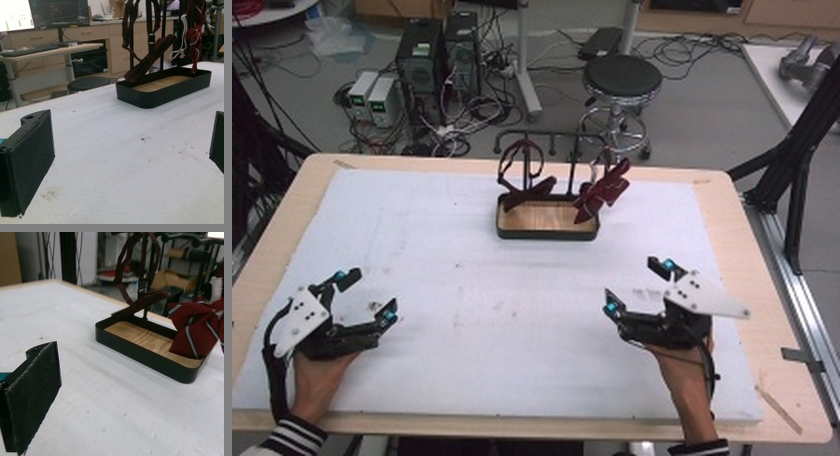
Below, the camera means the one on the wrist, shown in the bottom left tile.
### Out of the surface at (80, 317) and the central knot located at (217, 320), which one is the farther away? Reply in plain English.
Between the surface at (80, 317) and the central knot located at (217, 320), the one lying at greater depth is the surface at (80, 317).

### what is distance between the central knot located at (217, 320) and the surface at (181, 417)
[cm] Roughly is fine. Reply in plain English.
The surface at (181, 417) lies at a distance from the central knot located at (217, 320) of about 14 cm.

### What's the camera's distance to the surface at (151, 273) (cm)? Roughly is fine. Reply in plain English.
Looking through the camera, the surface at (151, 273) is about 36 cm away.

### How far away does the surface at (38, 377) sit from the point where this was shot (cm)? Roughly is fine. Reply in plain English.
The surface at (38, 377) has a depth from the camera of 8 cm.

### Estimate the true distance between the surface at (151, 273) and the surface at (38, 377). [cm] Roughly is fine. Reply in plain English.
The surface at (38, 377) lies at a distance from the surface at (151, 273) of about 33 cm.

